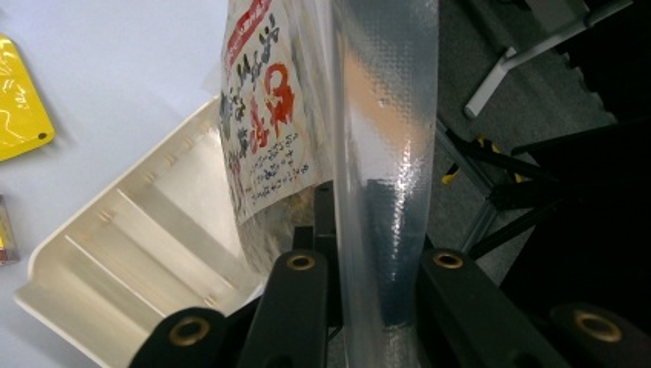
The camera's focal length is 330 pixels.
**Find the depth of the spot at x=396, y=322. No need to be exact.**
3 inches.

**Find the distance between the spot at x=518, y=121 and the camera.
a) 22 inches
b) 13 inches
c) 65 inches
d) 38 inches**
c) 65 inches

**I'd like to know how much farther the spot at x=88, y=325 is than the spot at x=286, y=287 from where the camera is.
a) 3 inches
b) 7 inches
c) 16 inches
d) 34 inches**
b) 7 inches

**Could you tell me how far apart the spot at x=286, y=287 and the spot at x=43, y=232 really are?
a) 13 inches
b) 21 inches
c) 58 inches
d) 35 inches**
a) 13 inches

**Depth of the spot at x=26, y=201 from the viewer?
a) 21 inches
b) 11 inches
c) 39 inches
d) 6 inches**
b) 11 inches

